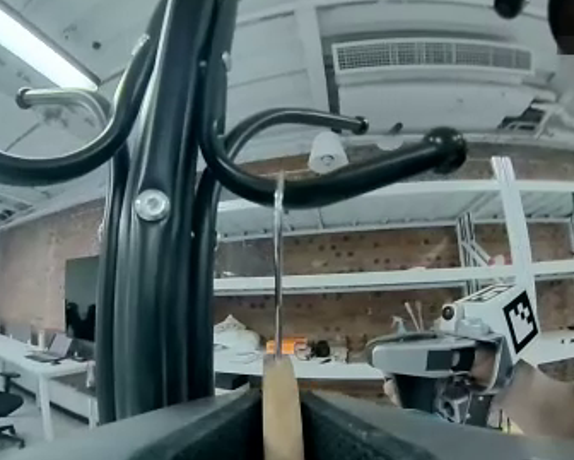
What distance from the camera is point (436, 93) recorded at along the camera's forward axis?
58.61 inches

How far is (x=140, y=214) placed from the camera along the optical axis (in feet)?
0.288

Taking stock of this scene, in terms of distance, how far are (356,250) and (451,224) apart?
0.718 meters

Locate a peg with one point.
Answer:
[357,182]

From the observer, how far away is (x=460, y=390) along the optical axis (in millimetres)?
225

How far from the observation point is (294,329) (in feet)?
5.760

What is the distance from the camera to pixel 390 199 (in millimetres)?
1348

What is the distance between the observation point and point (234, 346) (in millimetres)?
1350

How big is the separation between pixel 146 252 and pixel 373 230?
1878mm

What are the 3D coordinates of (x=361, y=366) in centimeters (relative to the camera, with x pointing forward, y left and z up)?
(103.6, -34.3, -60.4)

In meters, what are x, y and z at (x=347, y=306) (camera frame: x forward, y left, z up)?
(1.729, -0.430, -0.530)

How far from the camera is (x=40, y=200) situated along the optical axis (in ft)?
9.594

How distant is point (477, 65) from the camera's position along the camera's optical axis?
1.249m

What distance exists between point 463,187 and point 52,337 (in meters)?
3.792

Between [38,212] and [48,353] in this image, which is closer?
[48,353]

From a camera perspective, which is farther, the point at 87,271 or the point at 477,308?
the point at 87,271

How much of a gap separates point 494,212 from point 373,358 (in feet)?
6.320

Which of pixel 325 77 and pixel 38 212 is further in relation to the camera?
pixel 38 212
